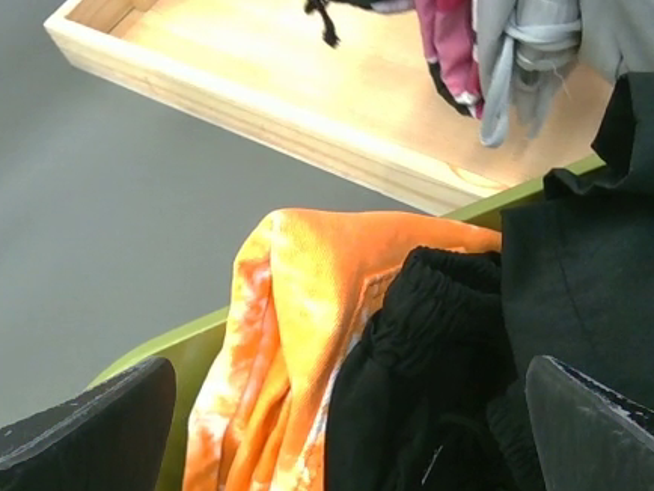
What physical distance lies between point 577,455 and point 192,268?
0.421m

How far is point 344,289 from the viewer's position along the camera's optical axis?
219 mm

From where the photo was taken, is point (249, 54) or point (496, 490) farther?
point (249, 54)

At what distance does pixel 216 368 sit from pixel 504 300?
146 millimetres

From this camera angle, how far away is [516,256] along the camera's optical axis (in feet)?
0.695

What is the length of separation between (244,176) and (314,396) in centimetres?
34.7

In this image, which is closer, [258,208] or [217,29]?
[258,208]

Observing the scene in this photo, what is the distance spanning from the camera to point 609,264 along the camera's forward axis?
7.28 inches

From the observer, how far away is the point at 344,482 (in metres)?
0.199

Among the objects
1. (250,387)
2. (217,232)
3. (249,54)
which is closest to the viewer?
(250,387)

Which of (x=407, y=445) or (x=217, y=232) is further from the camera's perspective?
(x=217, y=232)

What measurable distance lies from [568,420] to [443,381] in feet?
0.295

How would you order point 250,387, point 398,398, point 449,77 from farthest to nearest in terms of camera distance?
point 449,77 → point 250,387 → point 398,398

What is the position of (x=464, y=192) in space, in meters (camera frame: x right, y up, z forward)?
(0.103, 0.039, 0.438)

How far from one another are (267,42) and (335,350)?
478 mm

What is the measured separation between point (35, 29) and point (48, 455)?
0.731m

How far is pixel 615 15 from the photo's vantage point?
0.312 m

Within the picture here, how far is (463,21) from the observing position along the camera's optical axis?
367mm

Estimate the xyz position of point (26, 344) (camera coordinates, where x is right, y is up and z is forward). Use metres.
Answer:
(-0.244, -0.081, 0.488)

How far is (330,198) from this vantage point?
0.513 meters

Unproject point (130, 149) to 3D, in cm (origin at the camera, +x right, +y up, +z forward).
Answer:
(-18.6, 9.0, 58.1)

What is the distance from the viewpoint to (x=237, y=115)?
0.543 m

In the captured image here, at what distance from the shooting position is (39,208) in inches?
22.08
